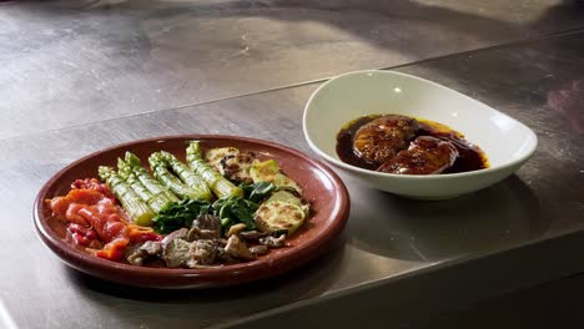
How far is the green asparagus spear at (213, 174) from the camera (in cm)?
126.6
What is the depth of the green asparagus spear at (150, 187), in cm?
125.1
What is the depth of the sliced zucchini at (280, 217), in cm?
120.1
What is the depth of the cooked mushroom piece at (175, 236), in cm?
116.1
